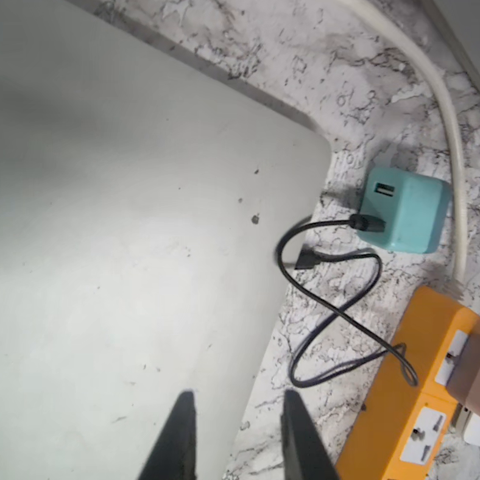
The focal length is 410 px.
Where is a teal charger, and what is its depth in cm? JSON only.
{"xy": [406, 199], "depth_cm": 20.5}
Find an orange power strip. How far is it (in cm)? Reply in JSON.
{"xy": [406, 415], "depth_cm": 24.3}
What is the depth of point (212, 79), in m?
0.158
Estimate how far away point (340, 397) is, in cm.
25.1
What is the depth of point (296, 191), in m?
0.188
